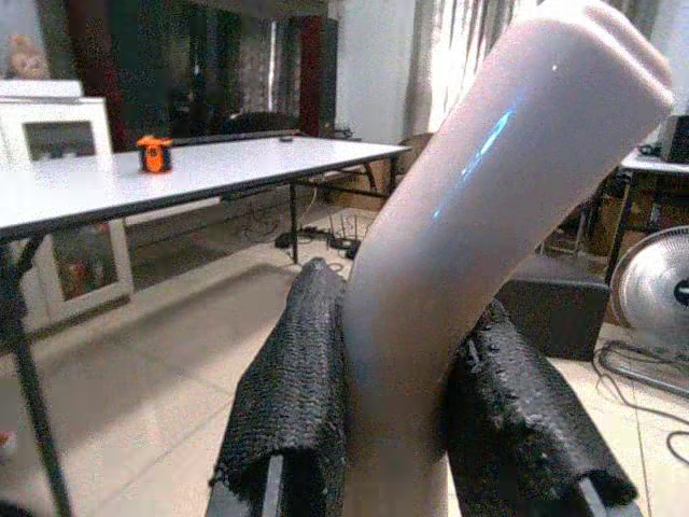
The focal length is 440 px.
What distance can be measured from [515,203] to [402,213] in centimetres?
1.7

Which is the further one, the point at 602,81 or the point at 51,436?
the point at 51,436

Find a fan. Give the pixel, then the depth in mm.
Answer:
[650, 291], 1330 mm

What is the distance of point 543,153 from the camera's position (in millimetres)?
61

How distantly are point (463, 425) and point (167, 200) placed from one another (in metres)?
0.883

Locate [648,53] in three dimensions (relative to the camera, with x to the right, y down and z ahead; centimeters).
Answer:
(4.5, -3.0, 6.4)

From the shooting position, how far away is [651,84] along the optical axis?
0.060m

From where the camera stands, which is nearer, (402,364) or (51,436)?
(402,364)

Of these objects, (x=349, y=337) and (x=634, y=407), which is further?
(x=634, y=407)

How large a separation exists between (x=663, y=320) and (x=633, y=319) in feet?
0.249

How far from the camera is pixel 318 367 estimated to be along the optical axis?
0.062 meters

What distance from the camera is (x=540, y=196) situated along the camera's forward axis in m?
0.062

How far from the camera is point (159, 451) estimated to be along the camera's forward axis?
104.6 cm

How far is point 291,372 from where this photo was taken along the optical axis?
6.0 centimetres

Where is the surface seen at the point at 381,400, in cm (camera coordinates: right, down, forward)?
(0.6, 2.4, 7.2)

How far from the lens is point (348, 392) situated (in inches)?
2.93

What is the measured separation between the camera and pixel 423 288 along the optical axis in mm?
65

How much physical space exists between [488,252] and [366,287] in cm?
2.0
